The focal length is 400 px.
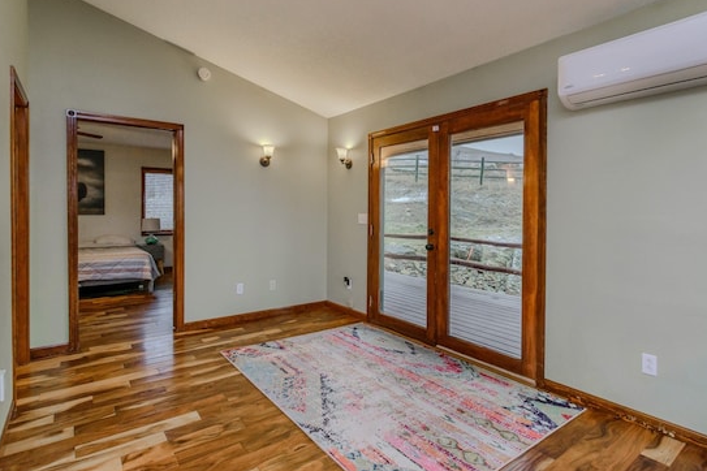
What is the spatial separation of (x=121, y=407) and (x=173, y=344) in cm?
119

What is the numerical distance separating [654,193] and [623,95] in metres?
0.59

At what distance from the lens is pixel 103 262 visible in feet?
17.8

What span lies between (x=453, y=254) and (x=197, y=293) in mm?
2601

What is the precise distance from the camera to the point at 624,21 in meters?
2.30

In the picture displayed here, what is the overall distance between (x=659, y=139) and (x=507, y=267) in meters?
1.30

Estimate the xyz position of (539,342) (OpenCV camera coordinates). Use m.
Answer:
(1.33, 0.76, 2.83)

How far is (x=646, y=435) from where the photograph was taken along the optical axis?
2.24 m

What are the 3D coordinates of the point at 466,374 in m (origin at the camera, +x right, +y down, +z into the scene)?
(0.87, 1.06, 3.06)

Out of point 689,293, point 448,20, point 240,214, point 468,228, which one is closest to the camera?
point 689,293

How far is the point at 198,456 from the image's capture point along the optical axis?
2.07 meters

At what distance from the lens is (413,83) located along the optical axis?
3.67m

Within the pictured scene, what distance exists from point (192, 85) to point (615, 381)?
4.35 metres

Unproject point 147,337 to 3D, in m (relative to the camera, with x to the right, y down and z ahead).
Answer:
(-1.97, 0.97, 3.90)

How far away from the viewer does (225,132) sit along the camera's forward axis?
4.22 m

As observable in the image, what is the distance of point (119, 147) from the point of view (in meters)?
7.30

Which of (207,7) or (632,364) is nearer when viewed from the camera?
(632,364)

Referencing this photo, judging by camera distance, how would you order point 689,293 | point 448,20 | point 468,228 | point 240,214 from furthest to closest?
point 240,214, point 468,228, point 448,20, point 689,293

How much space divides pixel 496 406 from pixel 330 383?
114 cm

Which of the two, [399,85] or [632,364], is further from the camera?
[399,85]

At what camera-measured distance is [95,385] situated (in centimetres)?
289

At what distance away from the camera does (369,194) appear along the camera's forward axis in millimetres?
4341

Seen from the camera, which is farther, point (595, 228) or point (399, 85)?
point (399, 85)
